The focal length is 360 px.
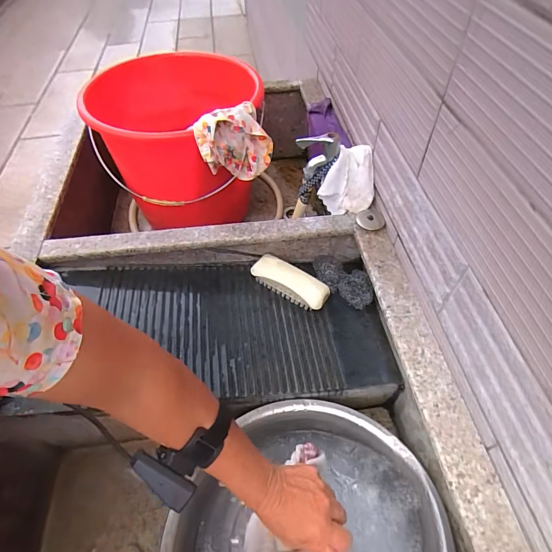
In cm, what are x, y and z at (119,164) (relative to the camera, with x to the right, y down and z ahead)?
(-29.3, -20.8, 67.1)

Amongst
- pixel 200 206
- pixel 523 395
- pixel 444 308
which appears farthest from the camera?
pixel 200 206

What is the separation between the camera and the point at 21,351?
8.89 inches

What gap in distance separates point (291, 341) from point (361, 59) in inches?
20.16

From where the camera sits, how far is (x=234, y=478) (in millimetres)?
377

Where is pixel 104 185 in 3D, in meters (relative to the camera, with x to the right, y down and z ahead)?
(-0.408, -0.216, 0.853)

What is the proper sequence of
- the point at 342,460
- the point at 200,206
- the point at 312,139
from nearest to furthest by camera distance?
1. the point at 342,460
2. the point at 312,139
3. the point at 200,206

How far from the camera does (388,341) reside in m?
0.585

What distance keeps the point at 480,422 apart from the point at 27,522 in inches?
23.57

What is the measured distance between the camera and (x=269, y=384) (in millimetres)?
516

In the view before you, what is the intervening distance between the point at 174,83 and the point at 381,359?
75.7 cm

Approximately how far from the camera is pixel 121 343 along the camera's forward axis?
303 mm

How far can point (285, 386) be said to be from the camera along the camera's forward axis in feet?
1.697

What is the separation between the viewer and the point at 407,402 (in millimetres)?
543

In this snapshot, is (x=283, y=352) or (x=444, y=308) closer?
(x=444, y=308)

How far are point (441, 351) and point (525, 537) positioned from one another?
191 millimetres

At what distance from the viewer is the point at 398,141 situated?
1.674 feet

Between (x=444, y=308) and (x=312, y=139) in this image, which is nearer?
(x=444, y=308)

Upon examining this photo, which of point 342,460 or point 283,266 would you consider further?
point 283,266

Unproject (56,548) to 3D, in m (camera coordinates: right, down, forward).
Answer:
(-0.303, 0.377, 0.497)

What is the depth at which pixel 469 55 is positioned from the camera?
338mm

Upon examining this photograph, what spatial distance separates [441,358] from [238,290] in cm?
32.7

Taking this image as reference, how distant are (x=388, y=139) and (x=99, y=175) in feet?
2.132
